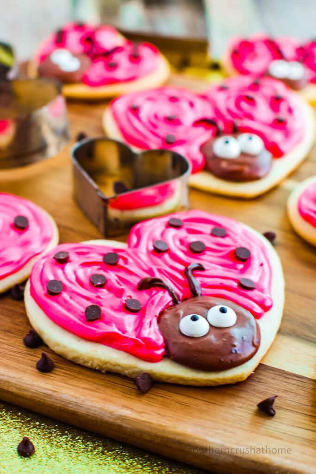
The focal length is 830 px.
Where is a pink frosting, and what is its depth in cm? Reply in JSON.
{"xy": [151, 265], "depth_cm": 30.8}
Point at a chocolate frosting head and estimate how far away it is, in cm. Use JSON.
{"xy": [213, 337], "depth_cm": 27.9}
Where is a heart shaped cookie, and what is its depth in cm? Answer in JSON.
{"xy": [163, 299], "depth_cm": 29.2}
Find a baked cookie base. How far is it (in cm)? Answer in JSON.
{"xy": [164, 366], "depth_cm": 27.9}
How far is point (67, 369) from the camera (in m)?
0.28
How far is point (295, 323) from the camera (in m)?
0.31
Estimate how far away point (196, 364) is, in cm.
27.6
